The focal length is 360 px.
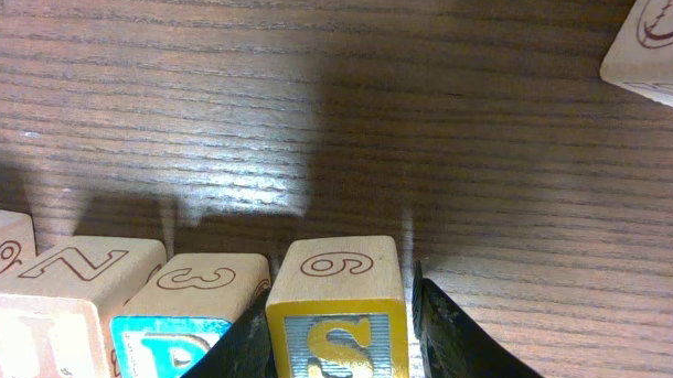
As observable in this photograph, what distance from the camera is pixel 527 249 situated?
99 mm

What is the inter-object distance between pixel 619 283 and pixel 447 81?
7.7 cm

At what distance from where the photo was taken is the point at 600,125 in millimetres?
88

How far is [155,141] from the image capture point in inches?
3.84

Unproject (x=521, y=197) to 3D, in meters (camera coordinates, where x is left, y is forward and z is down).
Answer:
(-0.049, 0.095, 0.002)

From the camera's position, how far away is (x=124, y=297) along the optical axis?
88 mm

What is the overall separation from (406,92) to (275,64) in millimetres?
34

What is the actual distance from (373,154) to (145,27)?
0.216 ft

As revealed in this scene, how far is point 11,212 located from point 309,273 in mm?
94

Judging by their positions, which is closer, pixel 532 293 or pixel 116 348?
pixel 116 348

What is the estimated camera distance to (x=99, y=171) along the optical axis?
0.332 ft

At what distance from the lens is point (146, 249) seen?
0.101 meters

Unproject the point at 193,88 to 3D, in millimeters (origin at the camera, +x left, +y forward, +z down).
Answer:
(37, 92, -26)

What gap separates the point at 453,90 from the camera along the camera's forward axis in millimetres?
88

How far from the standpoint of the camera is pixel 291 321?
78mm

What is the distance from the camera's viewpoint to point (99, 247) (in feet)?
0.328

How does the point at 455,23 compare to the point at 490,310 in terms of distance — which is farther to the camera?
the point at 490,310

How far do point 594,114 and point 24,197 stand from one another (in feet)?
0.521

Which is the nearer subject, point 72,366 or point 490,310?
point 72,366

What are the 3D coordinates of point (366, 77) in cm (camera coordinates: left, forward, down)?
(-0.8, 8.9, -2.8)

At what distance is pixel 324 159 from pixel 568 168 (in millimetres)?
63
